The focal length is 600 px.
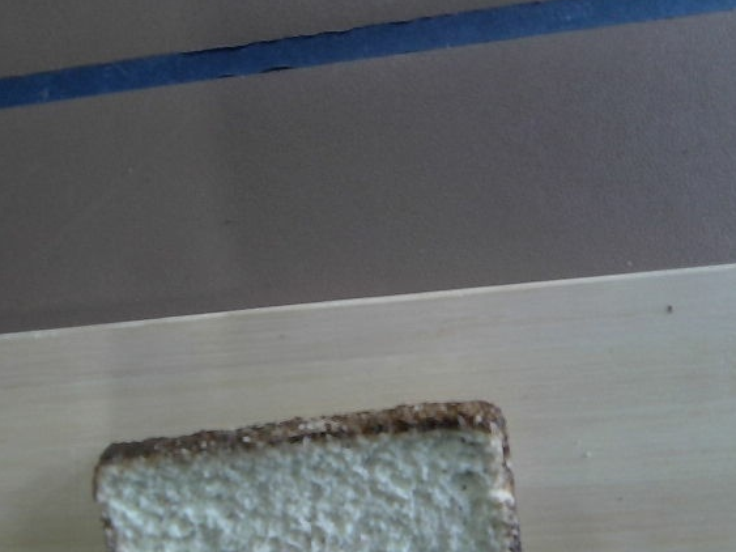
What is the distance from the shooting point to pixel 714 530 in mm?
161

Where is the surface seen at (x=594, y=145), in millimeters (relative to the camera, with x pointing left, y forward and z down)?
(-67, 181, -39)

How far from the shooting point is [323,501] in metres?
0.156

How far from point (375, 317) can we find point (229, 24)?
104mm

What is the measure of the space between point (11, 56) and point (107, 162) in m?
0.050

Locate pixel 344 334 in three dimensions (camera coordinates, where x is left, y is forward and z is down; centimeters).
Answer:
(0.7, 17.1, 1.6)

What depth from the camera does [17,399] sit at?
176mm

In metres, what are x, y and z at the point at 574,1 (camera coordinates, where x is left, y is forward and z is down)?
(-0.062, 0.183, -0.082)

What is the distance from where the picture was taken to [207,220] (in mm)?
189

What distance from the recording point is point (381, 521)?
15.5 centimetres

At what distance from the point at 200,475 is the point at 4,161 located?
12.3 centimetres

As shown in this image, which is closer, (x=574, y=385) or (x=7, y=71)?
(x=574, y=385)

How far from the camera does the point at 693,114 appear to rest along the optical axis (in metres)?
0.179

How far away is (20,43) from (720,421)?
0.240 m

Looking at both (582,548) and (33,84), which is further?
(33,84)

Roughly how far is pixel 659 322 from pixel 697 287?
1.4cm

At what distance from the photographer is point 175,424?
172mm

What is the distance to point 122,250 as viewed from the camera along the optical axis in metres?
0.190

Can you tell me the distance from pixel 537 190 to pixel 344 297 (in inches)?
2.61

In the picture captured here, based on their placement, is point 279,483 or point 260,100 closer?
point 279,483

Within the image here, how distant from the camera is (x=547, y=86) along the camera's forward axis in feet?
0.598
